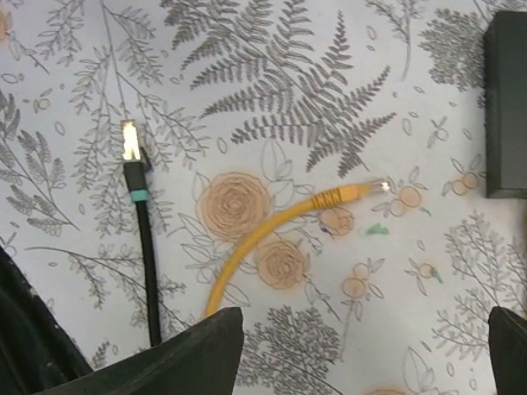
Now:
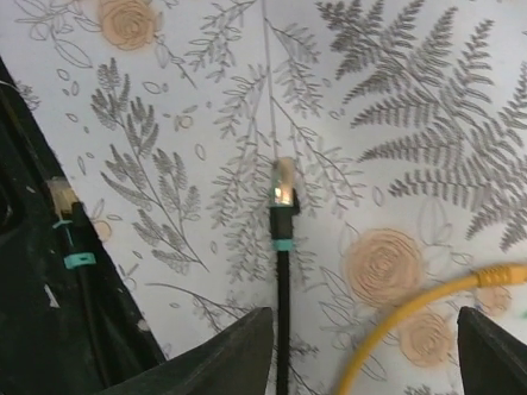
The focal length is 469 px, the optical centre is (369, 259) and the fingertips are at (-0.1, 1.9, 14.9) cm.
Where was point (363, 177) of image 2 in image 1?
[207, 131]
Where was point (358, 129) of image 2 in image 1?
[197, 89]
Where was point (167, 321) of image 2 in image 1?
[47, 279]
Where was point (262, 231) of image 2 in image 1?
[123, 189]
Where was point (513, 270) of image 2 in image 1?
[342, 189]
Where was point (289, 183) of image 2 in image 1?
[136, 141]
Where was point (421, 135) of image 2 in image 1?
[254, 87]
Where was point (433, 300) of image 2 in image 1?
[279, 226]
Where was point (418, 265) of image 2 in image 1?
[265, 201]
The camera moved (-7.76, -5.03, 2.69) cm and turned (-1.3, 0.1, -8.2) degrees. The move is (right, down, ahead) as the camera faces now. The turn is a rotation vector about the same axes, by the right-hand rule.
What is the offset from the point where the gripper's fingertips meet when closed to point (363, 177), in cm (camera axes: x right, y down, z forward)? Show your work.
In image 1: (207, 131)
Lens distortion: small
Without the rotation = (207, 131) rotated by (1.3, -0.1, 8.2) degrees = (226, 97)
Parallax in x = 226 - 363 = -137 px
Pixels from centre = 226 - 369 = -143 px
Depth = (focal length * move right - pixels from centre * move ahead) / parallax = (469 * (-7.76) - (-143) * 2.69) / (-137) = (-3639.44 - (-384.67)) / (-137) = -3254.77 / (-137) = 23.8 cm
Right of the camera = (x - centre x) * depth / focal length = (363 - 369) * 23.8 / 469 = -0.3 cm
Down from the camera = (y - centre y) * depth / focal length = (177 - 259) * 23.8 / 469 = -4.2 cm
Offset = (right, down, depth) - fingertips = (-0.3, -4.2, 23.8) - (-0.1, 1.9, 14.9) = (-0.2, -6.1, 8.9) cm
Is that point where the fingertips would close? no
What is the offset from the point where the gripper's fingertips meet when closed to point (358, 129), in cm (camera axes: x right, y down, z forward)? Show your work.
In image 1: (197, 89)
Lens distortion: small
Without the rotation = (197, 89) rotated by (1.3, -0.1, 8.2) degrees = (222, 54)
Parallax in x = 222 - 358 = -136 px
Pixels from centre = 222 - 369 = -147 px
Depth = (focal length * move right - pixels from centre * move ahead) / parallax = (469 * (-7.76) - (-147) * 2.69) / (-136) = (-3639.44 - (-395.43)) / (-136) = -3244.01 / (-136) = 23.9 cm
Right of the camera = (x - centre x) * depth / focal length = (358 - 369) * 23.9 / 469 = -0.6 cm
Down from the camera = (y - centre y) * depth / focal length = (129 - 259) * 23.9 / 469 = -6.6 cm
Offset = (right, down, depth) - fingertips = (-0.6, -6.6, 23.9) - (-0.1, 1.9, 14.9) = (-0.5, -8.5, 9.0) cm
Is that point where the fingertips would close? no
